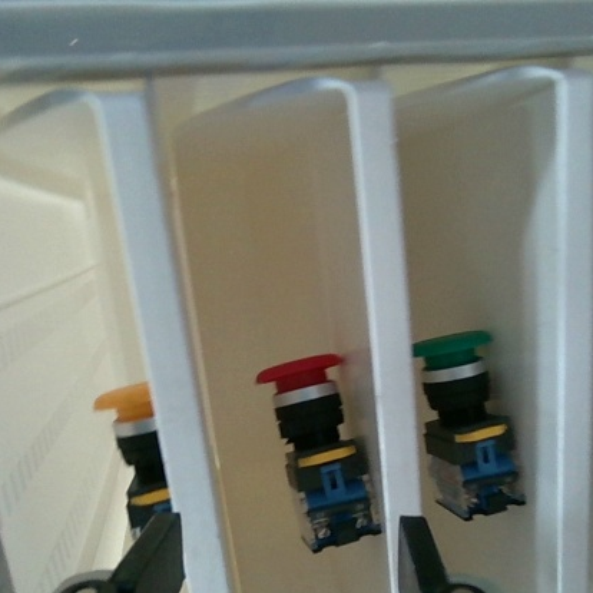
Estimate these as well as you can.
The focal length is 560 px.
If the red-capped button at pixel (300, 373) stays put and the green-capped button at pixel (453, 350) is nudged so they separate, which way is the green-capped button at pixel (453, 350) nudged, left or right, as the camera sees it? Return JSON. Answer: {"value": "right"}
To slide the green-capped button at pixel (453, 350) toward the red-capped button at pixel (300, 373), which way should I push it, right or left, from the camera's view? Return JSON. Answer: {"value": "left"}
